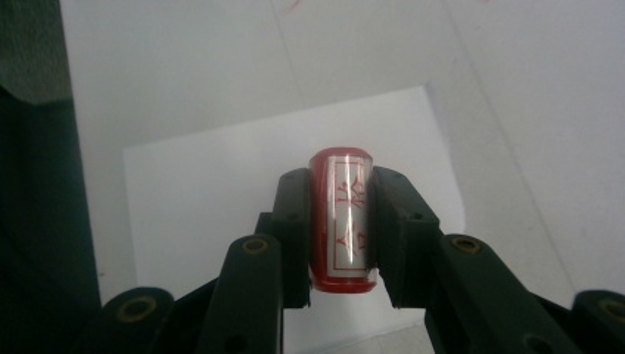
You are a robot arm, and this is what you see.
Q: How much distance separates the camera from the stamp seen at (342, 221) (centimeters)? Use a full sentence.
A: Measured from the camera, the stamp seen at (342, 221) is 8.9 cm away.
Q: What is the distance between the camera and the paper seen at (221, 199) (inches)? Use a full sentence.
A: The paper seen at (221, 199) lies at roughly 5.7 in from the camera.
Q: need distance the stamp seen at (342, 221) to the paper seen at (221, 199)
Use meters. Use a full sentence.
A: Taking depth into account, the stamp seen at (342, 221) and the paper seen at (221, 199) are 0.075 m apart.
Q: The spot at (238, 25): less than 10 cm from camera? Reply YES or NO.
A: NO
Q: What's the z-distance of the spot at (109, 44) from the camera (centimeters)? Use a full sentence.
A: In this image, the depth of the spot at (109, 44) is roughly 16.1 cm.
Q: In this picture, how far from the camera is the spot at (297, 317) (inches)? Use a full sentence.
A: The z-distance from the camera to the spot at (297, 317) is 5.3 in.
